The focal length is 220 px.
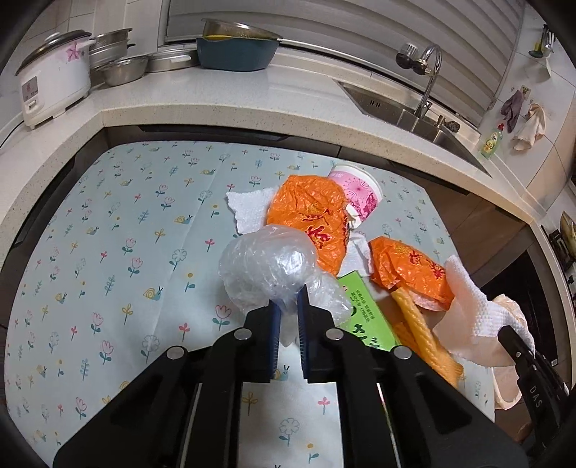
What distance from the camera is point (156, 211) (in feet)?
0.792

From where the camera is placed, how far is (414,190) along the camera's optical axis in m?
0.393

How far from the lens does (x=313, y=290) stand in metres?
0.122

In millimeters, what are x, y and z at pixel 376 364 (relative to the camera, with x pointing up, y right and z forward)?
(-46, 31, 64)

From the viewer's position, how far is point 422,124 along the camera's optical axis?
2.398ft

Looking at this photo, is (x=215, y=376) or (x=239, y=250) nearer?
(x=215, y=376)

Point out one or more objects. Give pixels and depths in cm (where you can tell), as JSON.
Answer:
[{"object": "table", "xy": [107, 252], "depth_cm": 19.2}, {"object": "pink paper cup", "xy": [359, 190], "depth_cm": 28.3}, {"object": "crumpled clear plastic bag", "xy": [266, 266]}]

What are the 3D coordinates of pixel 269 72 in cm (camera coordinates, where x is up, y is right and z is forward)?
(49.7, -6.0, 55.3)

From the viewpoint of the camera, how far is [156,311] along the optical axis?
0.170 meters

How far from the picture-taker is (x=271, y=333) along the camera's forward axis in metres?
0.080

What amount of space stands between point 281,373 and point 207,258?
0.436 feet

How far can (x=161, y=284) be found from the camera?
0.615 feet

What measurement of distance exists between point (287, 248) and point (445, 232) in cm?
35.3

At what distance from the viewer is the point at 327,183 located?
0.264 meters

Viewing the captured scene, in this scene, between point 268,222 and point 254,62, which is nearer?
point 268,222

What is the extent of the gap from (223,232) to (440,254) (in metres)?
0.318

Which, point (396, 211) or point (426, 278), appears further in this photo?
point (396, 211)

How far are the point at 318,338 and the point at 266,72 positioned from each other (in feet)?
2.337
